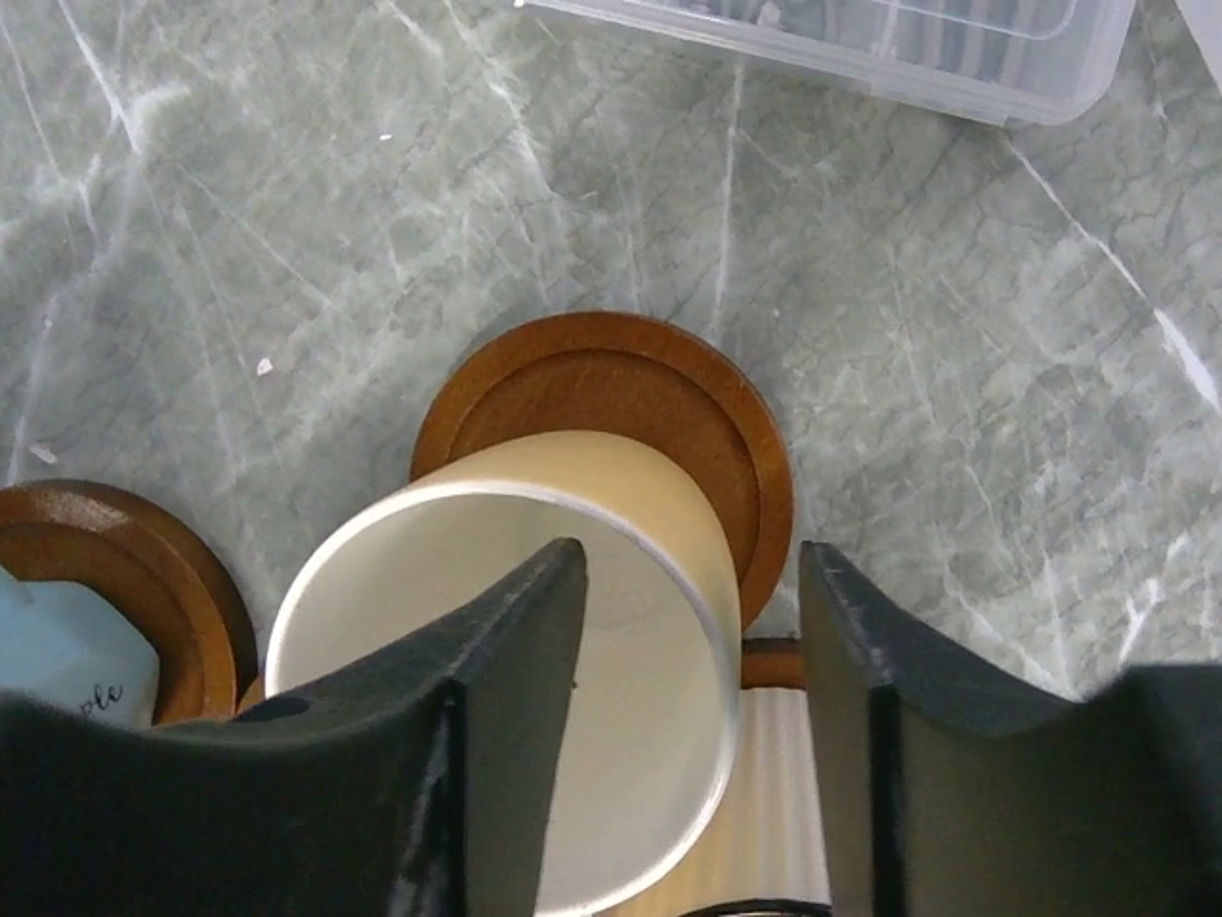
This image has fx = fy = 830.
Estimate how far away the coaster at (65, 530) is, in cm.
24.3
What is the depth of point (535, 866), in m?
0.112
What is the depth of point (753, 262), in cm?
23.0
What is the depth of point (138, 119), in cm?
22.9
